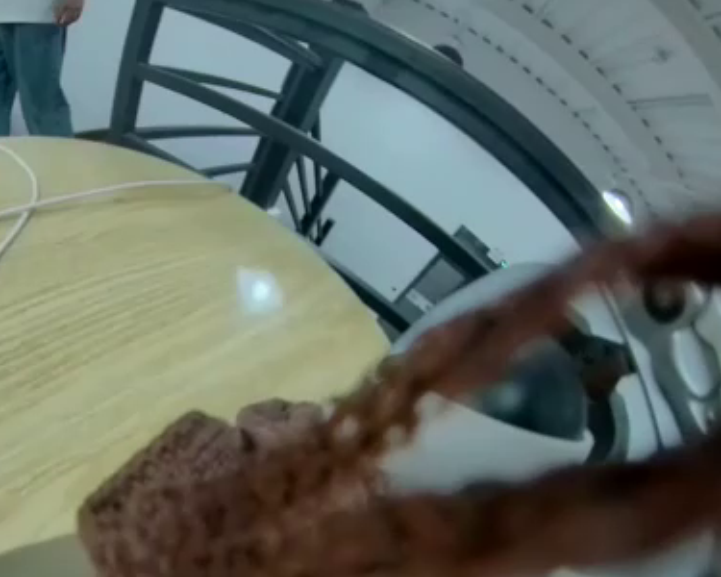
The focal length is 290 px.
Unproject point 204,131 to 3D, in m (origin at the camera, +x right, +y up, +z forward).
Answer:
(-0.430, 0.500, 0.775)

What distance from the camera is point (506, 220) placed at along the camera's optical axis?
2913 mm

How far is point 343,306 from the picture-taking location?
0.24 m

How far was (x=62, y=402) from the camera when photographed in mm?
63

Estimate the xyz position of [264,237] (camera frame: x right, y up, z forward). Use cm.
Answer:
(-7.9, 4.5, 24.0)

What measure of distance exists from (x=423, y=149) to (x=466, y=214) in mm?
718

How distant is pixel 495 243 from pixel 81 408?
11.025 ft

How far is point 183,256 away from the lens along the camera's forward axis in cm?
16.3

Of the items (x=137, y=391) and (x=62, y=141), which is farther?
(x=62, y=141)

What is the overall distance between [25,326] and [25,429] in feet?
0.16

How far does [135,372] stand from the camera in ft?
0.30

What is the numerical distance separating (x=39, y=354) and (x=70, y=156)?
21.1cm

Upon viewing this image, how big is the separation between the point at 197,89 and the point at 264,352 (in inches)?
22.41

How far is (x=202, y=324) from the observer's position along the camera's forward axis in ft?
0.44

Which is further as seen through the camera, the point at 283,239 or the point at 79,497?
the point at 283,239

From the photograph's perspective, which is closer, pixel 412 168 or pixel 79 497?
pixel 79 497

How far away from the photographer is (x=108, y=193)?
16.2 centimetres

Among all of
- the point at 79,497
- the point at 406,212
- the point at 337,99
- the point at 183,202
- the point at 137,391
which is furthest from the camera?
the point at 337,99

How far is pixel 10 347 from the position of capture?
0.197 ft

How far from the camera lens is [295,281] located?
21.9 cm

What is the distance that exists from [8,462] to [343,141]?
3075 mm

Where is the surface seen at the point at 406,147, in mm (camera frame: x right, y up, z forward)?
(456, 1283, 2721)

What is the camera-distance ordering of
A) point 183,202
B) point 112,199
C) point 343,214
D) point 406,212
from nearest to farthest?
1. point 112,199
2. point 183,202
3. point 406,212
4. point 343,214
